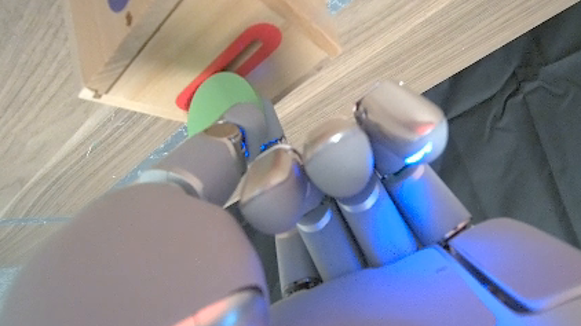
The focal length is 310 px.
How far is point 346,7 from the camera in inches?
10.82

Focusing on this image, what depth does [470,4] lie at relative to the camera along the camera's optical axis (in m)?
0.32

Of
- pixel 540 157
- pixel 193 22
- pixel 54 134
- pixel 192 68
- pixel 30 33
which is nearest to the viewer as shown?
pixel 193 22

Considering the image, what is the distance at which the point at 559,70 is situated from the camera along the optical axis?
0.40 metres

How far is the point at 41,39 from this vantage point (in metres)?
0.23

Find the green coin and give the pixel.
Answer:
(223, 101)

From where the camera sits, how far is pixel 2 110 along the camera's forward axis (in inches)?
10.72

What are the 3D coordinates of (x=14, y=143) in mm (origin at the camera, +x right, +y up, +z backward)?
(-240, 13, -310)

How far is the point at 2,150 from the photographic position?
31.2cm

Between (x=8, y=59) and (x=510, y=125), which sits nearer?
(x=8, y=59)

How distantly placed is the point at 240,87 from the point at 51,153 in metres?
0.28

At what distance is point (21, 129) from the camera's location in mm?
296

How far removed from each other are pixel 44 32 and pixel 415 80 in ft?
1.29

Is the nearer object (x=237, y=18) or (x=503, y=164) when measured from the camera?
(x=237, y=18)

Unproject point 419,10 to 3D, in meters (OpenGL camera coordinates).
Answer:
(0.129, 0.138, -0.305)

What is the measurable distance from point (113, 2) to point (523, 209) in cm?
51.1

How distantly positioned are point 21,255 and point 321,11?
25.15 inches

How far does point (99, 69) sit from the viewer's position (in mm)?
143
